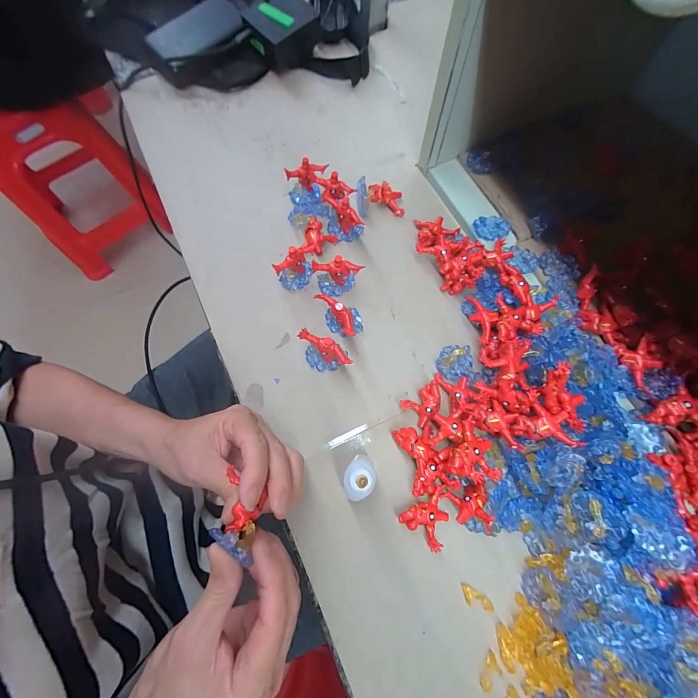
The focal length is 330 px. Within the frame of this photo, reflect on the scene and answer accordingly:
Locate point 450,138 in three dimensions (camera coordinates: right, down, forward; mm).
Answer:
(112, -233, 369)

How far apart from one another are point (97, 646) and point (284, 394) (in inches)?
8.02

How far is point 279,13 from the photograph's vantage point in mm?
419

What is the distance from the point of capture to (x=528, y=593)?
0.845ft

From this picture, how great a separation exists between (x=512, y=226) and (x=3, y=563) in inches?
18.65

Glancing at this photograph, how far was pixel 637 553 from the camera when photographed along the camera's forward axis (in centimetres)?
23.9

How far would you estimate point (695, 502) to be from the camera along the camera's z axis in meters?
0.248

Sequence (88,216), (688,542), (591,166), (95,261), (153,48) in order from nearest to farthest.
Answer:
(688,542) < (591,166) < (153,48) < (95,261) < (88,216)

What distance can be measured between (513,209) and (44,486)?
47.1cm

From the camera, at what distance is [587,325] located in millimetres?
312

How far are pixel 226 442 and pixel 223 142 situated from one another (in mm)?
381

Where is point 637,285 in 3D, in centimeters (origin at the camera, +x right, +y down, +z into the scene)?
(28.0, -6.1, 32.3)

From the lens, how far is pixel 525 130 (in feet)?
1.253

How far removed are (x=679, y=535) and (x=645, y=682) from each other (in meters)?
0.111

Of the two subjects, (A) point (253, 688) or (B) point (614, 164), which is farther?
(B) point (614, 164)

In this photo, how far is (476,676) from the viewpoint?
243mm

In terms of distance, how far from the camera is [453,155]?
389mm

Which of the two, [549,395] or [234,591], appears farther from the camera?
[549,395]

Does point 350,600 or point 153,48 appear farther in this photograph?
point 153,48

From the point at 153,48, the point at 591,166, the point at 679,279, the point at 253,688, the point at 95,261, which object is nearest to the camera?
the point at 253,688

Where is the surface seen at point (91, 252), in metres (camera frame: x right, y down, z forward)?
(-0.801, -0.302, 1.038)

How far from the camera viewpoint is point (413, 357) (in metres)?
0.326

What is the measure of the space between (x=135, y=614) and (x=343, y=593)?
0.159 metres
